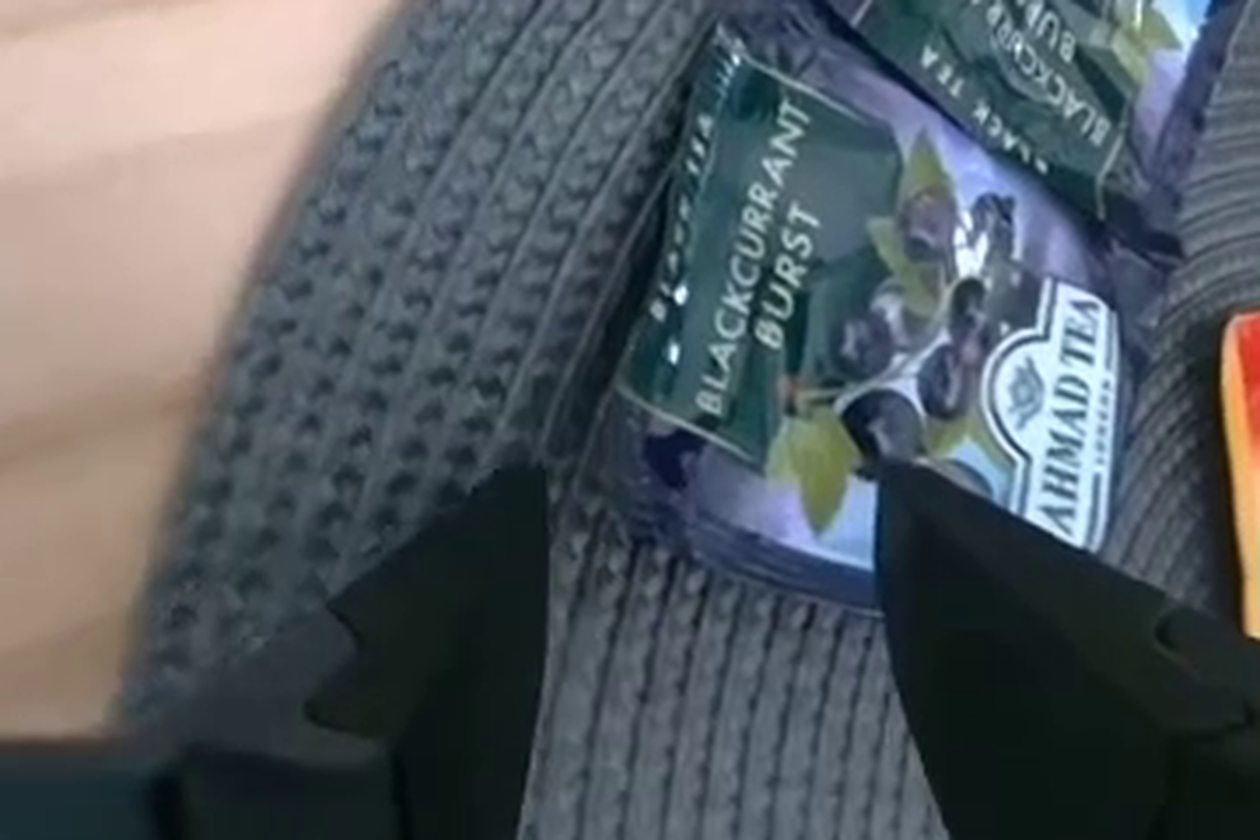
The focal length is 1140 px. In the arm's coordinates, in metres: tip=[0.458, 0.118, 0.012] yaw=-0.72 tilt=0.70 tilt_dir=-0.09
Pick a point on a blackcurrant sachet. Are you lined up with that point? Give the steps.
Blackcurrant sachet: at (866, 316)
Spot straight below the gripper: (691, 517)
Gap right in the image ≈ 0.020 m
Gap up in the image ≈ 0.021 m
Image right, in the arm's axes = (cos(yaw), sin(yaw)) = (cos(-0.72), sin(-0.72)) = (0.752, -0.659)
Image up, in the arm's axes = (-sin(yaw), cos(yaw)) = (0.659, 0.752)
Move = gap right · image right + gap up · image up = 0.020 · (0.752, -0.659) + 0.021 · (0.659, 0.752) = (0.029, 0.003) m
Target = tip + move = (0.458, 0.118) + (0.029, 0.003) = (0.487, 0.121) m
Length of the move = √(0.029² + 0.003²) = 0.029 m
Lined up (within 0.02 m)? 0.029 ≥ 0.02, so no
